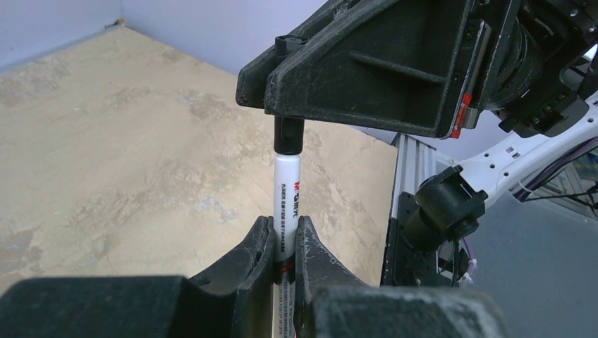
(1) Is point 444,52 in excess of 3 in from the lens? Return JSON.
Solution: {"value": true}
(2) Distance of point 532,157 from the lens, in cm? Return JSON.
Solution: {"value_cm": 37.8}
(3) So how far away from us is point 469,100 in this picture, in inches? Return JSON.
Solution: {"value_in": 5.2}
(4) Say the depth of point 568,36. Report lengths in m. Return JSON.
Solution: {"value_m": 0.186}
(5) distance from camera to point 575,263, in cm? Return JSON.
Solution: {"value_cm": 59.4}
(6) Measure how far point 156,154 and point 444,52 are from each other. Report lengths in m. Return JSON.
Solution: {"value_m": 0.465}
